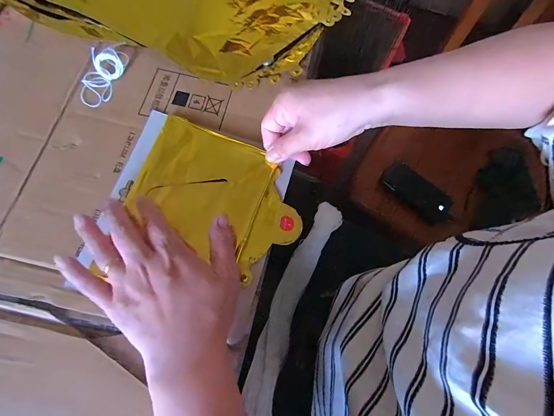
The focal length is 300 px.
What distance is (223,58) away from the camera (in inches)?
13.81

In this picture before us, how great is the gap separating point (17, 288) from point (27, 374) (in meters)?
0.072

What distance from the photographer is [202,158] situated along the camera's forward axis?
0.302 meters

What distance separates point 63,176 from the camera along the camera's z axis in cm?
29.7

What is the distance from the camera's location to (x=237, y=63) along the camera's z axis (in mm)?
353

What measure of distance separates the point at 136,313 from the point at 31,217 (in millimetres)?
162

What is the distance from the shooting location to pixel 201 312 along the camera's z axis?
21.5 cm

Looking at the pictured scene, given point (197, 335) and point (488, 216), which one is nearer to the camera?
point (197, 335)

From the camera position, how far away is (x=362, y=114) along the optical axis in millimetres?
249

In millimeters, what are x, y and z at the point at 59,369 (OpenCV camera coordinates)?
(-179, 133, 244)

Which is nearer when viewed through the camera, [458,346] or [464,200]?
[458,346]

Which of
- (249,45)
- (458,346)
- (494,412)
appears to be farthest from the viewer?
(249,45)

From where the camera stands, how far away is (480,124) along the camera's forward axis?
28.3 cm

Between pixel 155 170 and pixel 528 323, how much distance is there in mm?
311

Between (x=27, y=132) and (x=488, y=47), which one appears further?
(x=27, y=132)

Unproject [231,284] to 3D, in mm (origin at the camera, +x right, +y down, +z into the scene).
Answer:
(-36, 61, 237)

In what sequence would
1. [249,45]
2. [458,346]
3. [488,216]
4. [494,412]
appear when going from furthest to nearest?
[488,216] > [249,45] > [458,346] > [494,412]

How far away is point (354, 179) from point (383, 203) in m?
0.085

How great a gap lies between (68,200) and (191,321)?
0.605 feet

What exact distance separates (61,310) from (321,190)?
541 mm

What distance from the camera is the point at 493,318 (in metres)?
0.184

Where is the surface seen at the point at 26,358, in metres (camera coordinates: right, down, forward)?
(-0.207, 0.124, 0.245)

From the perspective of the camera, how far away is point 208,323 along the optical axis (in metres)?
0.215
